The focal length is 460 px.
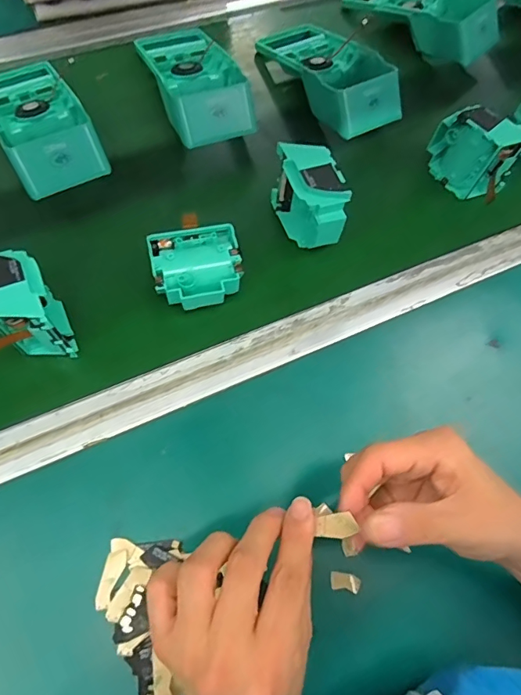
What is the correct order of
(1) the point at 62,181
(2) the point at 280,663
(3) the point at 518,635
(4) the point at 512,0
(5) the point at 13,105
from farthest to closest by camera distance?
(4) the point at 512,0
(5) the point at 13,105
(1) the point at 62,181
(3) the point at 518,635
(2) the point at 280,663

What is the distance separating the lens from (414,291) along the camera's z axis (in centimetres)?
41.9

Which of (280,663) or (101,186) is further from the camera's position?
(101,186)

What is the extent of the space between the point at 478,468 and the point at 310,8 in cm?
61.4

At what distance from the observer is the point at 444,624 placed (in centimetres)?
33.2

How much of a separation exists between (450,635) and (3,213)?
0.52 m

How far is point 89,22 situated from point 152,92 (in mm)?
154

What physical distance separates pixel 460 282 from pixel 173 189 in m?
0.30

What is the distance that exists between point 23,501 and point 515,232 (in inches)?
20.06

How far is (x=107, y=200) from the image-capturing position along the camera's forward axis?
45.8 cm

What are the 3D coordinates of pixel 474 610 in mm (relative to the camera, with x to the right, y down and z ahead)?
(156, 191, 332)

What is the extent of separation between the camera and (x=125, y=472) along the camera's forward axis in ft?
1.28

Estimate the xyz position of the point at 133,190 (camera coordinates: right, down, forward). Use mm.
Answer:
(-130, -161, 467)

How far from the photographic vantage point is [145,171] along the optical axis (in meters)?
0.48

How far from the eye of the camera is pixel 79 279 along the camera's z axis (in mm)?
409

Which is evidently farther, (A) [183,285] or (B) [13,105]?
(B) [13,105]

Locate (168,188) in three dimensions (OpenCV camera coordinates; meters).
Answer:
(-0.095, -0.164, 0.470)

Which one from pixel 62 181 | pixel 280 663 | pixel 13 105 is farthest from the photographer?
pixel 13 105

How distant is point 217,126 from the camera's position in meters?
0.45

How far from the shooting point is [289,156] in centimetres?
38.9

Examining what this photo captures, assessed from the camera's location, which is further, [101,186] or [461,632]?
[101,186]

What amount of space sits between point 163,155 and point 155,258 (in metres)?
0.17

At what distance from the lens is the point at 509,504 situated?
252 mm
